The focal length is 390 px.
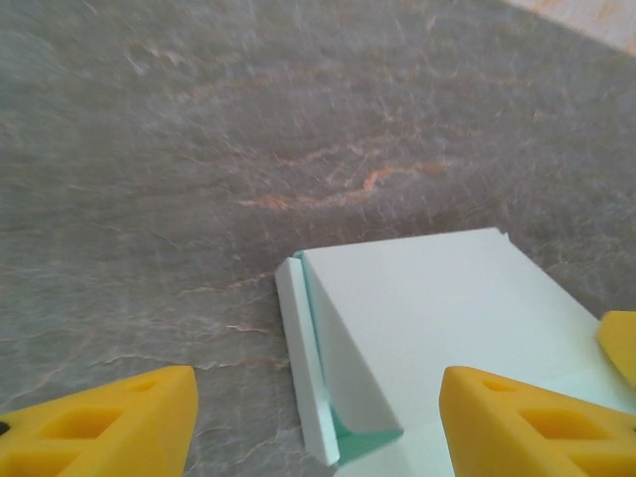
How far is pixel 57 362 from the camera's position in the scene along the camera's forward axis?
19.2 cm

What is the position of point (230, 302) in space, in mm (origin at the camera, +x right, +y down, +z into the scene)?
(-49, 37, 229)

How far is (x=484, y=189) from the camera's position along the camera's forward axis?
32.7 centimetres

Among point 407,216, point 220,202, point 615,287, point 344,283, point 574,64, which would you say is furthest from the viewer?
point 574,64

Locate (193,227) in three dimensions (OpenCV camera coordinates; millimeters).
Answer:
(-73, -8, 237)

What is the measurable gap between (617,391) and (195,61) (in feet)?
1.007

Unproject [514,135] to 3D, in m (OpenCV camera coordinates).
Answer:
(0.188, -0.097, 0.363)

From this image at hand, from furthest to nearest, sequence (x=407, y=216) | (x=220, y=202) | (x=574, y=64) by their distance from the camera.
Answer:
(x=574, y=64), (x=407, y=216), (x=220, y=202)

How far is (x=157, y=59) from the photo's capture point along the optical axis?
10.50 inches

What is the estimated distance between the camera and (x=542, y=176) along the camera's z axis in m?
0.357

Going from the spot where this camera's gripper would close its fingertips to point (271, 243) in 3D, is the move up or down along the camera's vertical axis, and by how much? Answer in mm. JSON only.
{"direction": "up", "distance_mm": 32}

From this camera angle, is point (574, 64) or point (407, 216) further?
point (574, 64)

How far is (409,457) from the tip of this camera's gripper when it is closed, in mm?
61

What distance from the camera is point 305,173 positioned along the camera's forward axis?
0.902ft

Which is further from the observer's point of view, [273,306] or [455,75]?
[455,75]

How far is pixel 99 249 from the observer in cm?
21.5

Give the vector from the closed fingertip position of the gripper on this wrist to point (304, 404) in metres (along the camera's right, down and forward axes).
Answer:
(-0.006, 0.053, 0.114)

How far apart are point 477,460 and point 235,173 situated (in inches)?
8.60

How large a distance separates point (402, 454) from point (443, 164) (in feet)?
0.805

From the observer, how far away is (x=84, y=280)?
0.208 meters

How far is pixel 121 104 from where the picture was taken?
0.247 metres

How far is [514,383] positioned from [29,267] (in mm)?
226

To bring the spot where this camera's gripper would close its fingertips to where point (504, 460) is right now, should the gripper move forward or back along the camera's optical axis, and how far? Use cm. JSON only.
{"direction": "back", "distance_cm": 3.0}

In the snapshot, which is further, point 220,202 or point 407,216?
point 407,216

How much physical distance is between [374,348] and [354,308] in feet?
0.076

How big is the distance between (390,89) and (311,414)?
0.261 m

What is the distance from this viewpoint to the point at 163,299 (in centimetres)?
21.8
